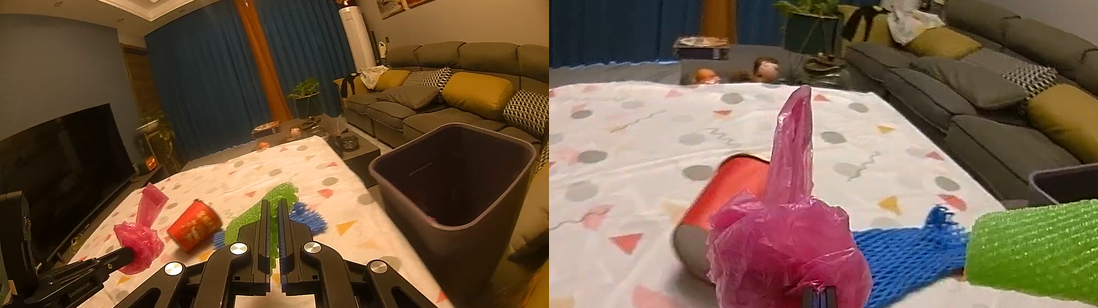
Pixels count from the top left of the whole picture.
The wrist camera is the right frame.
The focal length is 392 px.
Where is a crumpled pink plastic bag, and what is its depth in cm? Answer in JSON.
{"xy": [782, 255], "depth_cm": 11.9}
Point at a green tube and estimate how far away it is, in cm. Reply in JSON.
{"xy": [1074, 249], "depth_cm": 16.2}
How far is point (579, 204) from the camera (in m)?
0.30
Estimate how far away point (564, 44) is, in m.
2.47
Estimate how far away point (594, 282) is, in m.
0.24
